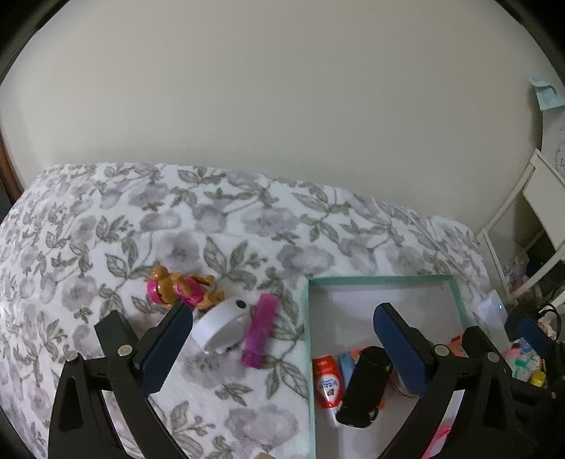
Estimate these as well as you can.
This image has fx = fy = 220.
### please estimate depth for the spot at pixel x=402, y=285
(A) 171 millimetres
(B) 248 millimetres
B

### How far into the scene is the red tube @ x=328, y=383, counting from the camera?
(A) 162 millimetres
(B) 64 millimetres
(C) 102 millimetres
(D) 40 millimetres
A

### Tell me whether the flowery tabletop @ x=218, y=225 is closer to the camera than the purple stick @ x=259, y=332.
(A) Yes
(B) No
B

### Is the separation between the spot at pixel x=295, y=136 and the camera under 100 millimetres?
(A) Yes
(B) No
B

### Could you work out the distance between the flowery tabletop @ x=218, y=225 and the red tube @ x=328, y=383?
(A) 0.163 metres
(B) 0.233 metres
B

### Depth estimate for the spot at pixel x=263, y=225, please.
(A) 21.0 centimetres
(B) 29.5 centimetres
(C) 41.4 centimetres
B

